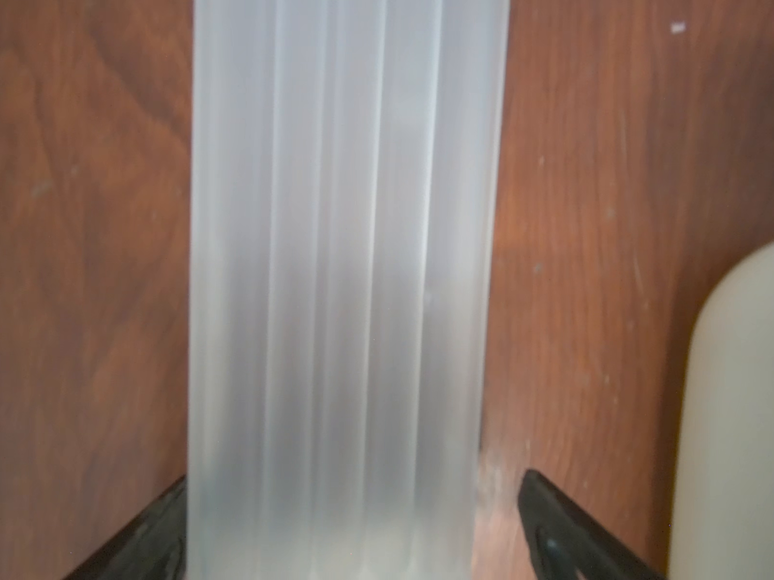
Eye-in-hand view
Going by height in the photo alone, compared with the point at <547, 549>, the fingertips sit higher.
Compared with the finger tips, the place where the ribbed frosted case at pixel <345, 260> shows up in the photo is higher.
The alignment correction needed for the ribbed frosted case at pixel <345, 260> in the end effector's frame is 0.5 cm to the left and 5.5 cm up.
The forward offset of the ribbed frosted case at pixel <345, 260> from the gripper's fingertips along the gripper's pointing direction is 2.6 cm.
